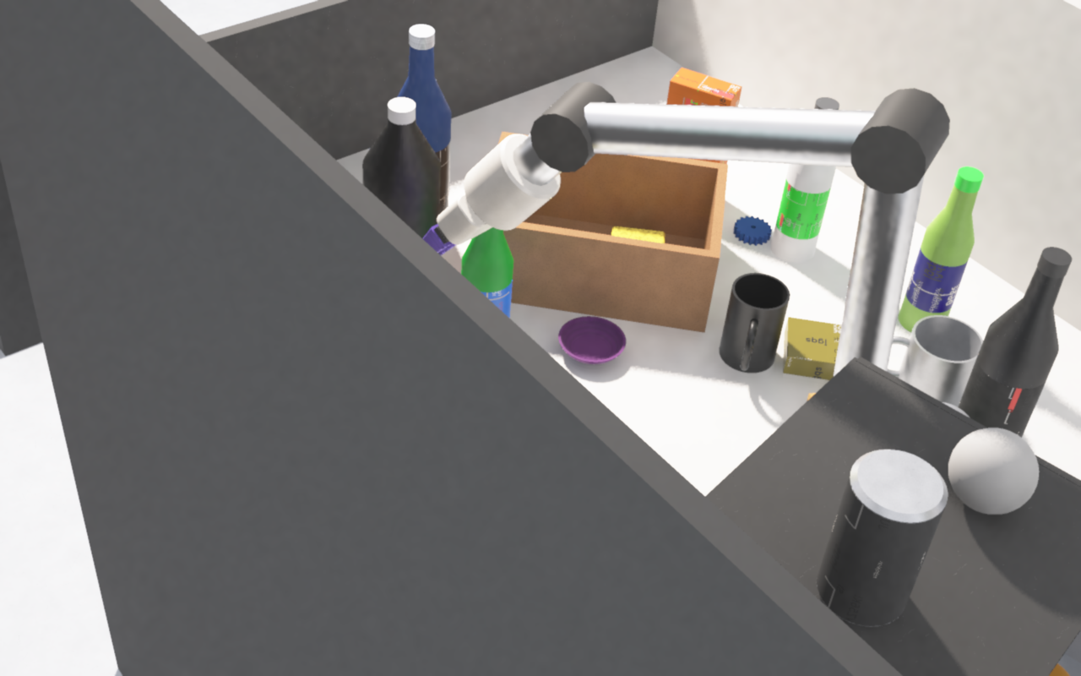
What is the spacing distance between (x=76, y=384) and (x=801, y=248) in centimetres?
96.0

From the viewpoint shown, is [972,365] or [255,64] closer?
[972,365]

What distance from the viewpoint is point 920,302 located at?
1736 mm

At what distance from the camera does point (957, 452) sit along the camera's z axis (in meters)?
1.070

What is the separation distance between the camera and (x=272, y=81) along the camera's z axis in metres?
1.813

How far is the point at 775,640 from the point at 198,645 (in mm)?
1229

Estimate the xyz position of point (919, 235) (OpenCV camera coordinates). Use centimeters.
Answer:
(52.5, -14.2, 192.7)

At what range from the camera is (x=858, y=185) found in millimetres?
2007

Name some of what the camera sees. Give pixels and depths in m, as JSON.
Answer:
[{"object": "ball", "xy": [993, 471], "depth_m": 1.044}, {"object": "bottle", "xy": [1018, 352], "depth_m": 1.457}]

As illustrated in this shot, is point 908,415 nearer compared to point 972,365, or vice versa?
point 908,415

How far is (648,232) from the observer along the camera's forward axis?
183.1 centimetres

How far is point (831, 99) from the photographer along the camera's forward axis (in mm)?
1737

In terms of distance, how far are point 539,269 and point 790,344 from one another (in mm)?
321

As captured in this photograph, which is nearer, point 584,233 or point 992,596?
point 992,596

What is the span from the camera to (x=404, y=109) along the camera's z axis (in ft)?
4.951

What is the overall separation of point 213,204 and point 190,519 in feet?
1.836

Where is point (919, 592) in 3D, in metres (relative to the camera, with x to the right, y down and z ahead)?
(0.279, 0.188, 1.024)

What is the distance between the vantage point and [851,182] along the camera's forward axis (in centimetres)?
201.2
